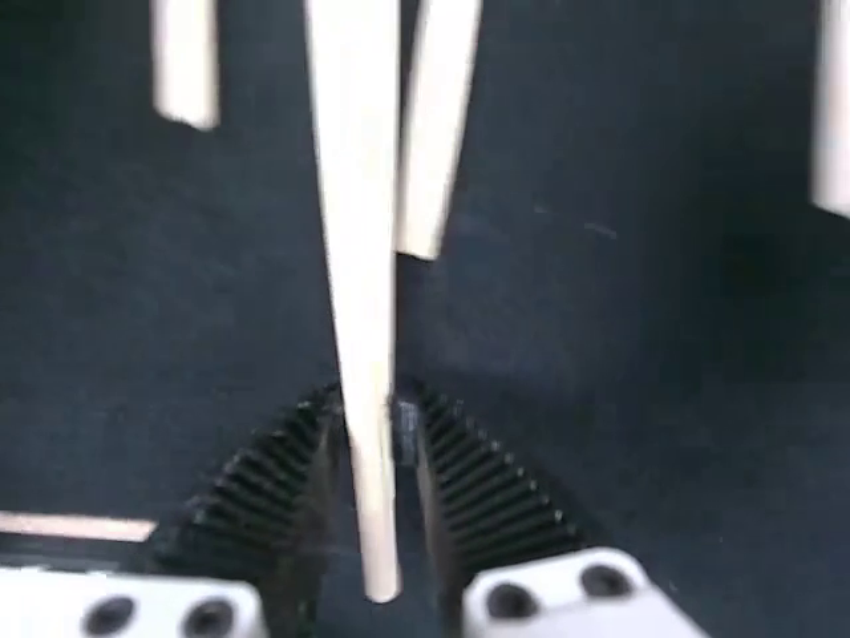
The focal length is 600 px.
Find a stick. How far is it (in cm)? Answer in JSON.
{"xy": [446, 27], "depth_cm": 10.1}
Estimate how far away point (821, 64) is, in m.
0.103
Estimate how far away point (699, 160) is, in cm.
11.0
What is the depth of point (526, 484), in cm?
9.9
